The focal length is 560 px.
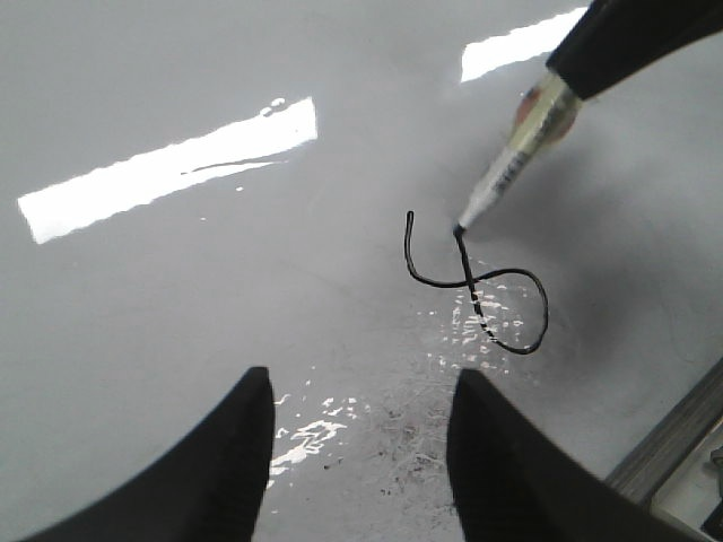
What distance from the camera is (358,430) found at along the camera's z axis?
24.3 cm

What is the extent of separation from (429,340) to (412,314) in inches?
0.59

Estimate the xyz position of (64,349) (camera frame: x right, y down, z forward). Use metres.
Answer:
(-0.112, 0.038, 0.212)

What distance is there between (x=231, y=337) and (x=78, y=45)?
15.4cm

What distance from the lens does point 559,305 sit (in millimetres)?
313

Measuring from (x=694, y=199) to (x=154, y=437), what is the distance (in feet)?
1.252

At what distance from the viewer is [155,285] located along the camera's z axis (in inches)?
9.20

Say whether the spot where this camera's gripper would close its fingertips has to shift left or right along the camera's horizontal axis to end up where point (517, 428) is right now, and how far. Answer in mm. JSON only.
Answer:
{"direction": "right", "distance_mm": 25}

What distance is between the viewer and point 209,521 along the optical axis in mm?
66

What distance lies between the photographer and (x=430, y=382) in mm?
265

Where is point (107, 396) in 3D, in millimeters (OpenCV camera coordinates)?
(-96, 56, 211)

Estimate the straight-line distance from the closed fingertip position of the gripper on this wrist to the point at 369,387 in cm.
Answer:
13.9

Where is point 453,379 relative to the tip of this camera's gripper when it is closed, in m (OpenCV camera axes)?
(0.018, -0.008, -0.011)

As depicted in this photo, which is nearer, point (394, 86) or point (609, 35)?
point (609, 35)

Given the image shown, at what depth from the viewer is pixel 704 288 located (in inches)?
14.41

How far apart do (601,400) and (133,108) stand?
27.8 cm

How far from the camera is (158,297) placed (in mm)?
232

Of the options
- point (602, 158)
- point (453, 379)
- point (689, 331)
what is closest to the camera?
point (453, 379)

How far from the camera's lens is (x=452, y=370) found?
0.891 ft

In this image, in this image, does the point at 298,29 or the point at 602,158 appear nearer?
the point at 298,29

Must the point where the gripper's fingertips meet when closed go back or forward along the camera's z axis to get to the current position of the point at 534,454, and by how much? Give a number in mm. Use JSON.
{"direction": "back", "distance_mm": 35}

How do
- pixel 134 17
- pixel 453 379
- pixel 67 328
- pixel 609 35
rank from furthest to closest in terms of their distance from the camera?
1. pixel 134 17
2. pixel 609 35
3. pixel 67 328
4. pixel 453 379

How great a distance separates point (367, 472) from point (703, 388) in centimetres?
21.8

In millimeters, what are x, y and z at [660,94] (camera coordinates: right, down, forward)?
(230, -119, 435)

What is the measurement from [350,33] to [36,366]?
24.1 cm

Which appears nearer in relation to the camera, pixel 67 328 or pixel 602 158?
pixel 67 328

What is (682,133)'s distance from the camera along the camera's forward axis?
16.78 inches
